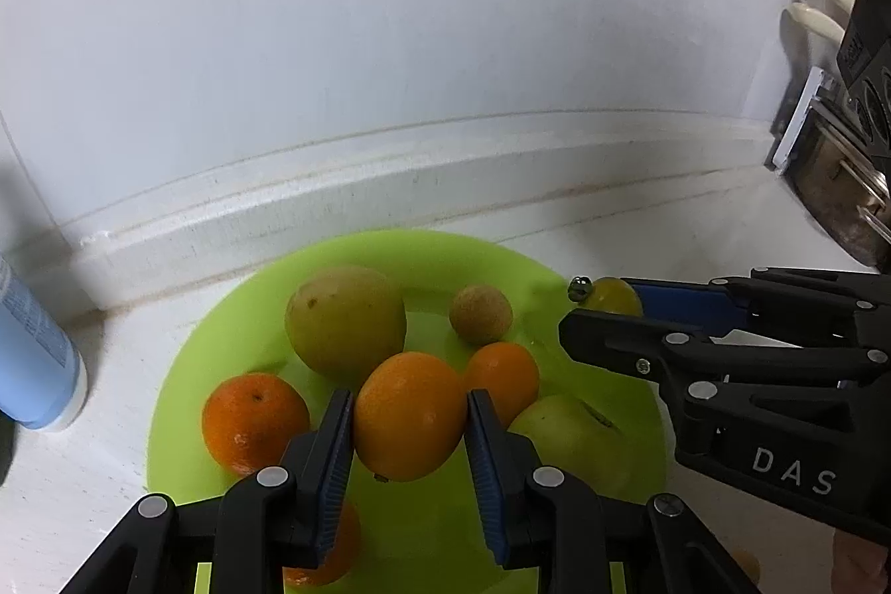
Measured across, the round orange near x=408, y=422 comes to 0.030 m.
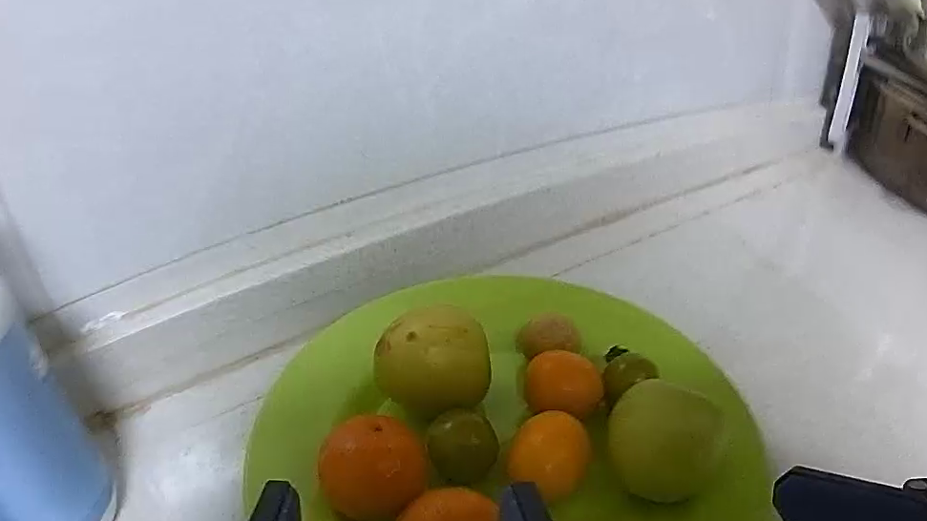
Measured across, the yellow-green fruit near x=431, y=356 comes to 0.048 m.
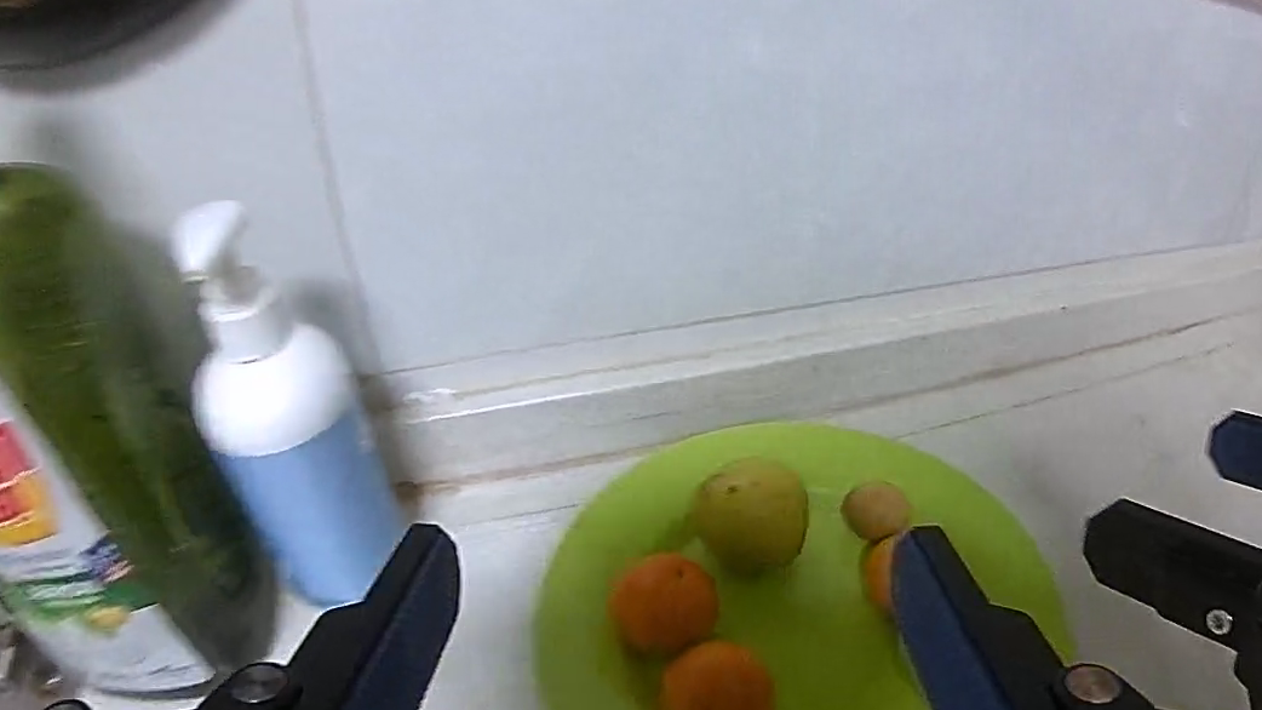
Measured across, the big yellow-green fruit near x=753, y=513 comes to 0.048 m.
